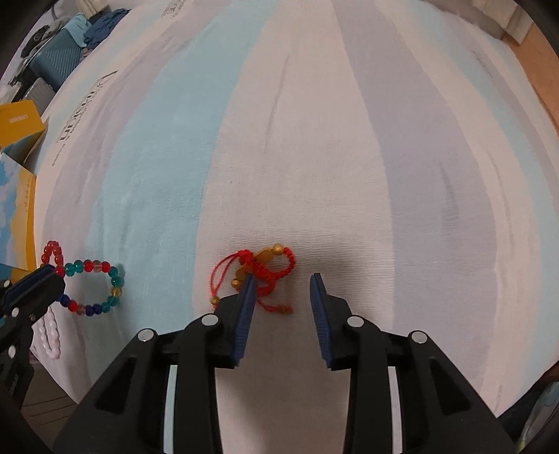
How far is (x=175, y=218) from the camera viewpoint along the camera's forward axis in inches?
6.19

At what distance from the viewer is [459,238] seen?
15.0 centimetres

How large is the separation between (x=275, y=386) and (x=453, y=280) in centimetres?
16.9

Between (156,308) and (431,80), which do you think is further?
(431,80)

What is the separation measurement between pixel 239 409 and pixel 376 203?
0.196m

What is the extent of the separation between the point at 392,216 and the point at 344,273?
0.061 m

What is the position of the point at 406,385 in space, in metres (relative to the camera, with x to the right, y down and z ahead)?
(0.043, 0.056, 0.051)

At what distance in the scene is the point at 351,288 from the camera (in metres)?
0.142

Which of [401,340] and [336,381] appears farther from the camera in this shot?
[336,381]

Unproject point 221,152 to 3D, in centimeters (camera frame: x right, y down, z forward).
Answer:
(-5.5, -6.5, 17.3)

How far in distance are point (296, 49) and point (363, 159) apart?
0.215m

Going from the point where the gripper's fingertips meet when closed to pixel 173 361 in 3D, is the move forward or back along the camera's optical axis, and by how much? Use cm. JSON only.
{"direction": "back", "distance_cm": 6.7}

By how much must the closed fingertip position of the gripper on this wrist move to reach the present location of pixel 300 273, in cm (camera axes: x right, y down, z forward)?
(0.9, -0.5, 1.6)

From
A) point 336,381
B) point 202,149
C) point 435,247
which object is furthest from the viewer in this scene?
point 202,149

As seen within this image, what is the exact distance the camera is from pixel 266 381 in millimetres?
126

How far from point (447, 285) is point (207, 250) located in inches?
7.82

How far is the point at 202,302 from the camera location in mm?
141

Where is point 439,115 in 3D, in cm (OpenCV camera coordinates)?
(19.5, -14.1, 19.2)

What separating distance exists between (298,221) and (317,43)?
0.296 m

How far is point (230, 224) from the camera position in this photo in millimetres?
155

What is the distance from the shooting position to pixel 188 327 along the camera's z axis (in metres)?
0.070

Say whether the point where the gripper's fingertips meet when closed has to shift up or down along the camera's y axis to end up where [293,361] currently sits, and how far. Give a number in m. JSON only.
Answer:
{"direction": "down", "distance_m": 0.058}

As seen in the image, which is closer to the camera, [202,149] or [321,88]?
[202,149]

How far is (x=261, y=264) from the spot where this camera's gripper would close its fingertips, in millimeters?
24

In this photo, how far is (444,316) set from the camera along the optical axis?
0.134 metres

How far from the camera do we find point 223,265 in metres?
0.147

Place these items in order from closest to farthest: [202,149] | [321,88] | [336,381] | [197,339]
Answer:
[197,339]
[336,381]
[202,149]
[321,88]
